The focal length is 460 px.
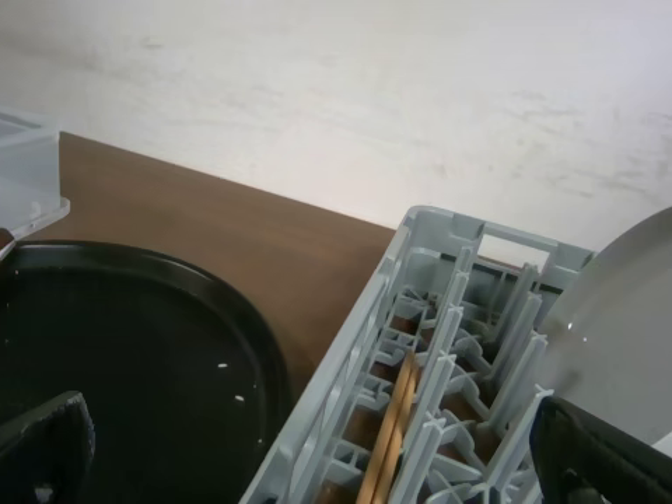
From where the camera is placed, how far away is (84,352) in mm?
331

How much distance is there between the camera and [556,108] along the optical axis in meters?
0.53

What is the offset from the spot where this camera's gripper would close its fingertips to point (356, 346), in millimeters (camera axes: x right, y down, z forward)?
(18, 20, 168)

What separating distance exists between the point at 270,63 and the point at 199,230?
0.25 metres

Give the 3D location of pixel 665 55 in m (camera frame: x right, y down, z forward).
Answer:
(0.334, -0.200, 0.481)

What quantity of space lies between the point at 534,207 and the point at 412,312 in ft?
0.82

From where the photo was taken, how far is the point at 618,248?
0.33m

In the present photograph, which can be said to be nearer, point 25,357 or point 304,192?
point 25,357

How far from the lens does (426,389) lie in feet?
0.89

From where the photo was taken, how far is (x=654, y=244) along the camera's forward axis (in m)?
0.31

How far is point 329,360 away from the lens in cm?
22.5

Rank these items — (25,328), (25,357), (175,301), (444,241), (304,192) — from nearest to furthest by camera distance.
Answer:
(25,357) → (25,328) → (175,301) → (444,241) → (304,192)

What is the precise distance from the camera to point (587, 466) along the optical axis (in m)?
0.08

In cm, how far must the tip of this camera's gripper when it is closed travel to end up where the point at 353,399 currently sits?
23.3

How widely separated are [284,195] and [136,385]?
41.8 centimetres

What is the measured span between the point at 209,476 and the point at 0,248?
27.2 centimetres

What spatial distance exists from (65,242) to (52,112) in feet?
1.59

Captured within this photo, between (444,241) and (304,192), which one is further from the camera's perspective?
(304,192)

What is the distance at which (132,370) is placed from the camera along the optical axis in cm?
32.4

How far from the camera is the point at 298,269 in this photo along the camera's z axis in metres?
0.50

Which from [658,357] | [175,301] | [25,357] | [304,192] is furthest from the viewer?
[304,192]

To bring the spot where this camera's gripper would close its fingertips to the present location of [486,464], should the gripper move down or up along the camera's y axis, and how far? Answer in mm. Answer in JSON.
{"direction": "down", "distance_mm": 104}

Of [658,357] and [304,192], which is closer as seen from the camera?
[658,357]

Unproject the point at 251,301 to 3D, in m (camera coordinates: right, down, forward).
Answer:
(-0.081, 0.048, 0.431)

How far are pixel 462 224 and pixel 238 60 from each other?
397 mm

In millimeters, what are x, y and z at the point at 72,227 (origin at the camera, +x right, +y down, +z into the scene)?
(-298, -28, 492)

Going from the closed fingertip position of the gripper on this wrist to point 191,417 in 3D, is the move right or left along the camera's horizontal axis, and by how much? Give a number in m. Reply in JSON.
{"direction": "left", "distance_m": 0.091}
